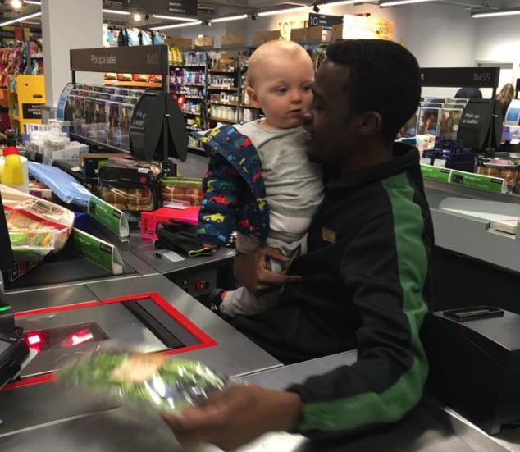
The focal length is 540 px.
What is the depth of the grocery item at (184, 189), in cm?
263.3
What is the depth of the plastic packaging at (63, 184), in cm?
258.0
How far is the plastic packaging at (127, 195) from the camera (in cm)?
259.4
